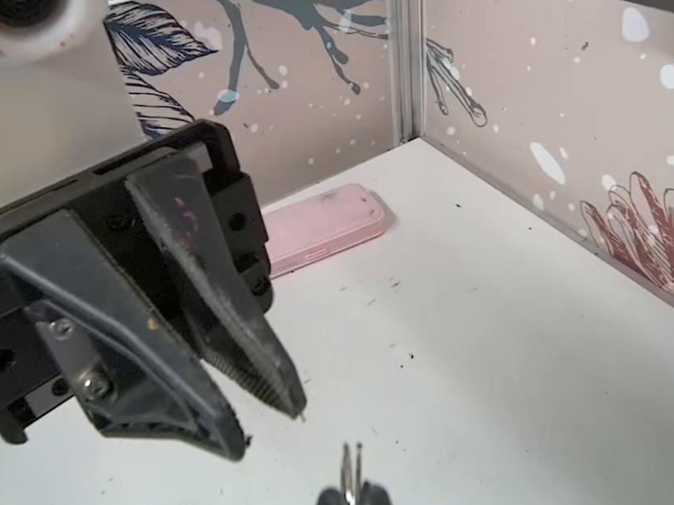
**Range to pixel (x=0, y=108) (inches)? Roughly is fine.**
The depth is 6in.

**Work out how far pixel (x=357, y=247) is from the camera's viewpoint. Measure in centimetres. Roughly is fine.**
That's 71cm.

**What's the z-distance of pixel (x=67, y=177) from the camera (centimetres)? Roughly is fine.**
The depth is 17cm.

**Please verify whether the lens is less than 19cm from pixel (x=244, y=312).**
Yes

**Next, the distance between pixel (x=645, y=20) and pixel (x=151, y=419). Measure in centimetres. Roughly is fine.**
Best guess: 58cm.

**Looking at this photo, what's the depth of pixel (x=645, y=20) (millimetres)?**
Maybe 524mm.

